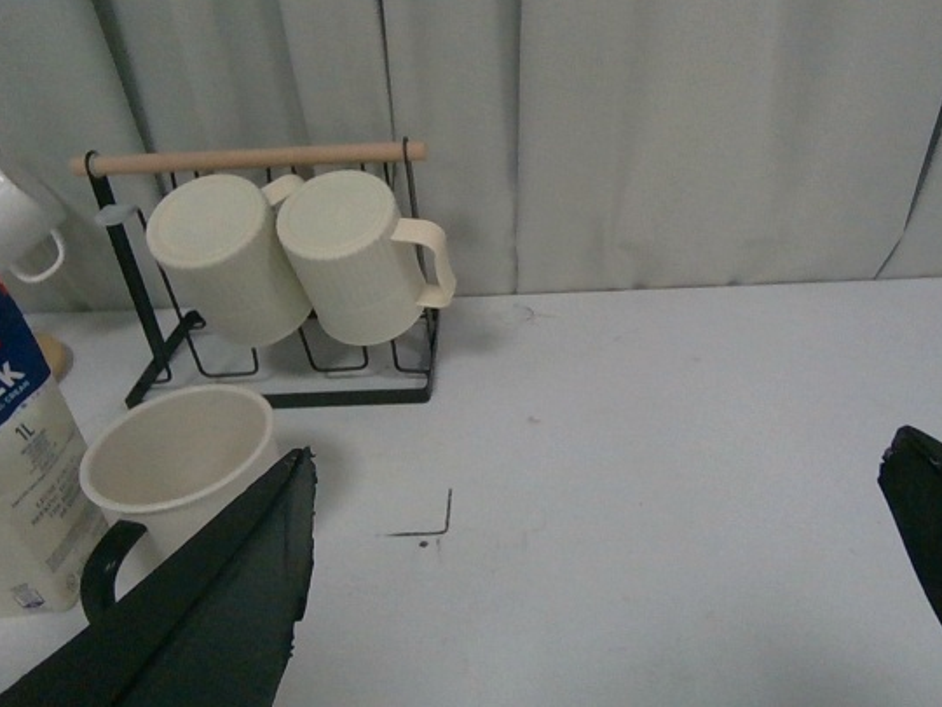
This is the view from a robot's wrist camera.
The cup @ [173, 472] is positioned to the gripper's left.
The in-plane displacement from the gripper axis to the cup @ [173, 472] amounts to 8.2in to the left and 8.7in down.
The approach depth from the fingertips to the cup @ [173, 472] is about 8.7in.
